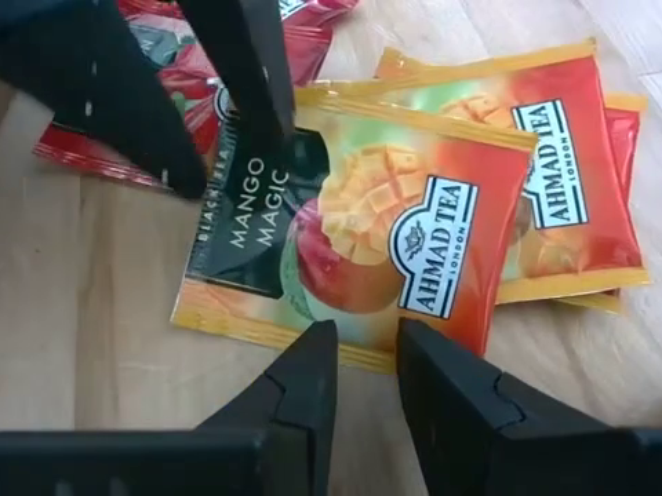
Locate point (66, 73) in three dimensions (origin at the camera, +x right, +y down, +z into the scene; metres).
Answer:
(-0.058, -0.038, 0.097)

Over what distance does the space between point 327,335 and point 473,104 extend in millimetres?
75

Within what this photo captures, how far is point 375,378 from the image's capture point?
0.338 feet

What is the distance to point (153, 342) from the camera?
0.106 meters

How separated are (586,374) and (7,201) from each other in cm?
15.8

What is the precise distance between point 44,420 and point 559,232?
12.8 centimetres

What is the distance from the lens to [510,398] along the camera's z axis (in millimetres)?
66

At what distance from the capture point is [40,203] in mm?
122

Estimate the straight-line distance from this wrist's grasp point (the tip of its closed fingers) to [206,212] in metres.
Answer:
0.050

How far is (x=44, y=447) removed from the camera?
0.035 metres

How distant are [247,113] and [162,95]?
2.1cm

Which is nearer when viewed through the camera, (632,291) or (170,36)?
(632,291)

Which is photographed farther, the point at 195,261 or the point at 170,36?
the point at 170,36

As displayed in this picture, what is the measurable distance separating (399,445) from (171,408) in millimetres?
51

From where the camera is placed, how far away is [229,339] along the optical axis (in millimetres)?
106

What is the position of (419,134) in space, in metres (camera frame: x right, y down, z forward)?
(0.023, -0.029, 0.116)

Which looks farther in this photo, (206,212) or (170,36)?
(170,36)

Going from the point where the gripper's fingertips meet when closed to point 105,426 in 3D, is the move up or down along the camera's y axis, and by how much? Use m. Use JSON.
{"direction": "down", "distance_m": 0.019}

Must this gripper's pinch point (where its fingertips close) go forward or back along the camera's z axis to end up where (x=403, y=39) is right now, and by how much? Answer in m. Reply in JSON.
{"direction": "forward", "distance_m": 0.049}

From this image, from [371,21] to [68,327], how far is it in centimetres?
14.0

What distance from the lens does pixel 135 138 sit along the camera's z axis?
10.8 centimetres

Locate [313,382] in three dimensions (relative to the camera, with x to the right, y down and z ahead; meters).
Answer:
(-0.003, 0.022, 0.072)

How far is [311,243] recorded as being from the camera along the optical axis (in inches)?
4.34

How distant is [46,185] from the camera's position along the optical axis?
4.91 inches

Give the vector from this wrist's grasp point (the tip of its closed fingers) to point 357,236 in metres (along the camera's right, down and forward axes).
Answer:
(-0.001, -0.023, 0.000)
